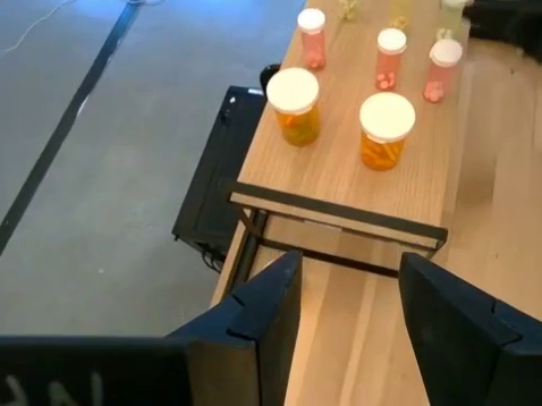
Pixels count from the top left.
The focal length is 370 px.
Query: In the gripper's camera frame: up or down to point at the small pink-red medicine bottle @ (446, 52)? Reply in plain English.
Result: Shift up, then it points at the small pink-red medicine bottle @ (446, 52).
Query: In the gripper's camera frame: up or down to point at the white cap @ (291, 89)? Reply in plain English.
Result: Shift up, then it points at the white cap @ (291, 89).
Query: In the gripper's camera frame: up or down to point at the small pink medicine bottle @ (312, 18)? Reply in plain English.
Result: Shift up, then it points at the small pink medicine bottle @ (312, 18).
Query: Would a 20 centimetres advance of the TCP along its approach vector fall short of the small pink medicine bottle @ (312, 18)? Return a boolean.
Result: True
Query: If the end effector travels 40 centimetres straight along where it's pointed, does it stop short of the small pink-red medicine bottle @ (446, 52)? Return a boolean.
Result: False
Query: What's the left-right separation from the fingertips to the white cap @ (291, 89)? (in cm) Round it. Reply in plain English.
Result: Roughly 4 centimetres left.
